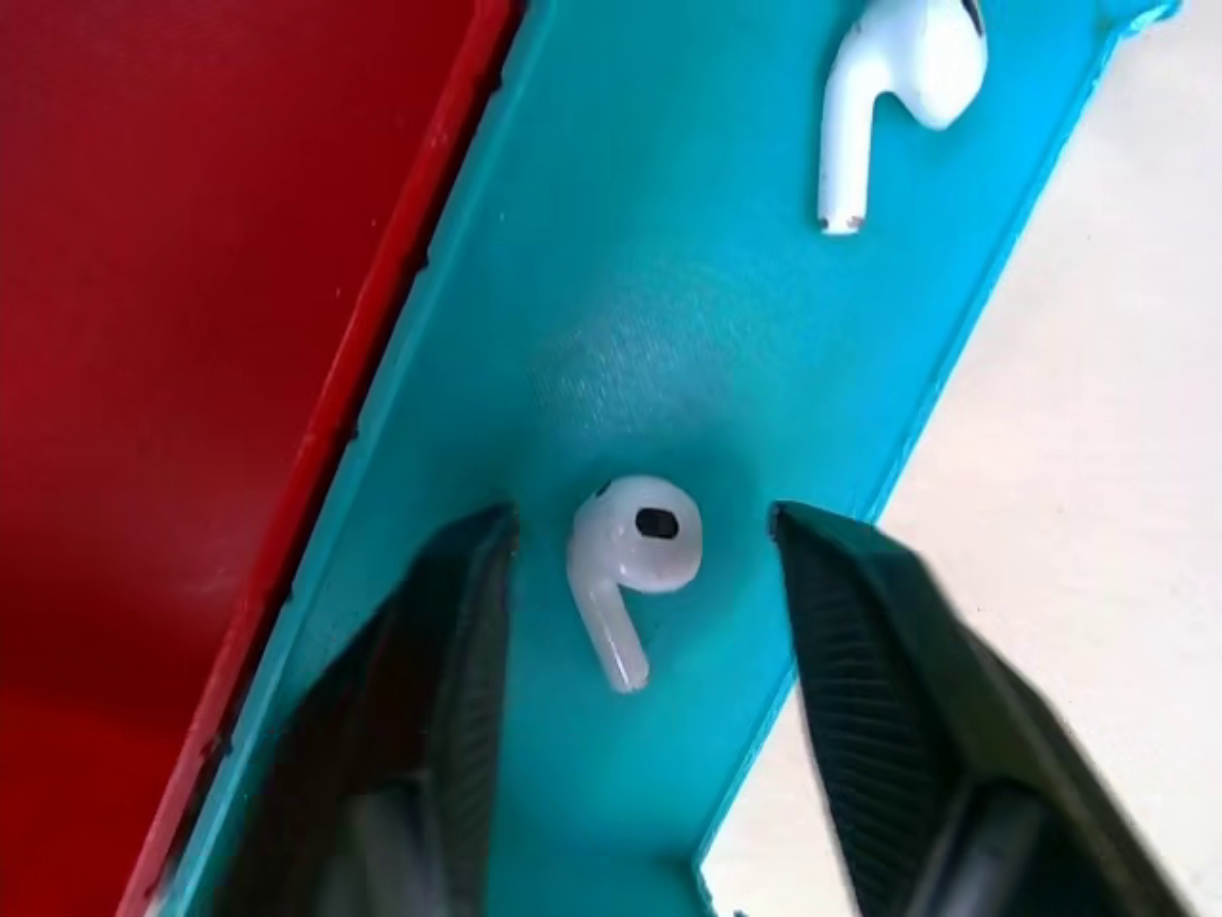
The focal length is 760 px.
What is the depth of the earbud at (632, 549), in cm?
10.7
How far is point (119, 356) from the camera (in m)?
0.109
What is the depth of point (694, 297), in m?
0.105
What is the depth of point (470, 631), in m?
0.068
